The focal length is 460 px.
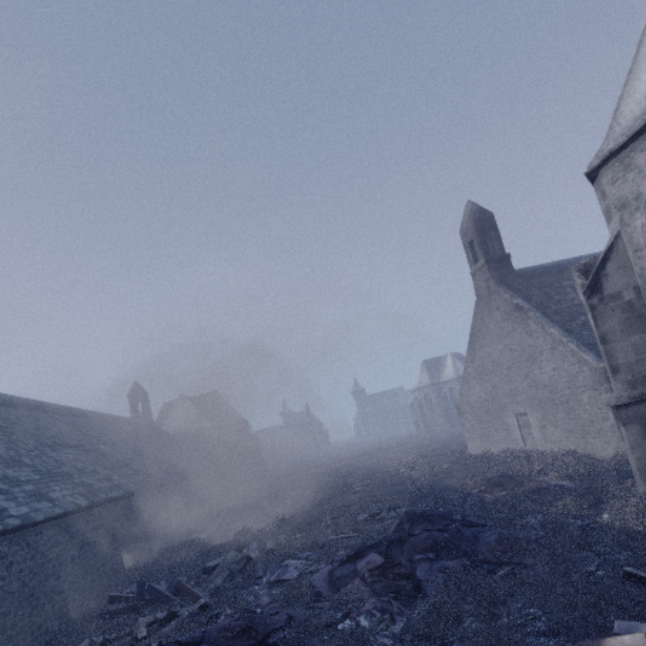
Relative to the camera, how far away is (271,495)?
25.4 meters

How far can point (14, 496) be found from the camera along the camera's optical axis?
11371 mm

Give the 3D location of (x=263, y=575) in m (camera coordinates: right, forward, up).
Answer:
(-1.52, 10.83, -6.42)

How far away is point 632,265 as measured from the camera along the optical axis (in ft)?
33.6

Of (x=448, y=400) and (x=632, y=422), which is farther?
(x=448, y=400)

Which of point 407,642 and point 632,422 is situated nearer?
point 407,642

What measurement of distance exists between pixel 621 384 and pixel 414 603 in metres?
6.70

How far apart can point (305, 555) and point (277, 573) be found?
211 cm

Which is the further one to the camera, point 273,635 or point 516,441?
point 516,441

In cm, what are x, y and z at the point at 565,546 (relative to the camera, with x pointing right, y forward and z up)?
(429, 767, -399)

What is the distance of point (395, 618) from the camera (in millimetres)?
6669

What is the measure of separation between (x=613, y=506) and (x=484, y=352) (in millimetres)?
15604

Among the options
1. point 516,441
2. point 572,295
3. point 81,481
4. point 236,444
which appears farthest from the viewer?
point 236,444

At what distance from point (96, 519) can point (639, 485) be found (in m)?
15.5

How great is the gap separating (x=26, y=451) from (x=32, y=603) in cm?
689

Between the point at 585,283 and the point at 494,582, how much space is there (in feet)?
23.3

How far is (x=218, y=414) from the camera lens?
54.9 m

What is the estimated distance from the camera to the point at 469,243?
24.6m

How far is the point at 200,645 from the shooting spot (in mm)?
5968

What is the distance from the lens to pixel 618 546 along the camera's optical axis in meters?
6.48

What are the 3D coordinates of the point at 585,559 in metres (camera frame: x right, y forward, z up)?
(4.31, 7.10, -3.91)

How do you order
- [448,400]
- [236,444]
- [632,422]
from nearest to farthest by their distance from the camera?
[632,422] → [236,444] → [448,400]

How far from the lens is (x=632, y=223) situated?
33.3 ft
